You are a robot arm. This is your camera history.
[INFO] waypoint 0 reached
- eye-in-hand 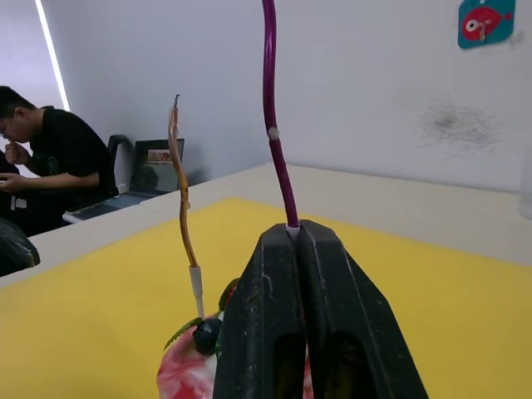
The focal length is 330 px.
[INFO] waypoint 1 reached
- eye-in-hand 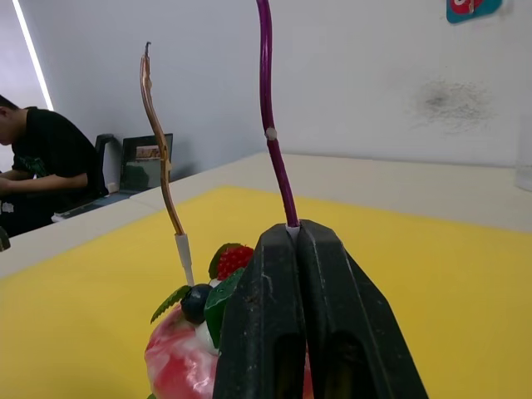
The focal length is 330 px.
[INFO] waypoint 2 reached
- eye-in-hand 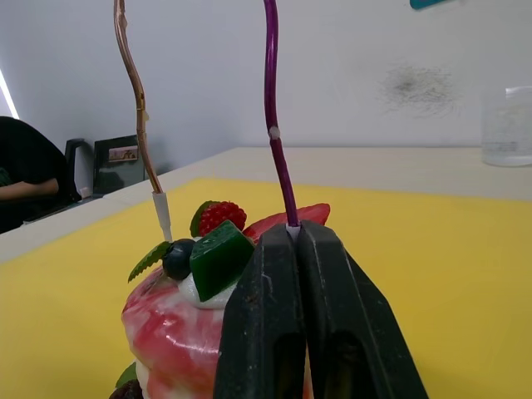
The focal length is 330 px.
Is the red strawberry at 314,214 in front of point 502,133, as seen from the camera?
yes
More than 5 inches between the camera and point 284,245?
no
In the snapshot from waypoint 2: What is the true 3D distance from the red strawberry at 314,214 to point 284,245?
Straight line: 1.7 inches.
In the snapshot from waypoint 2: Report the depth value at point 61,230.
The depth is 18.6 inches.
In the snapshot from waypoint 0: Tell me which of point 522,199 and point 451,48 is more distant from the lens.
point 451,48
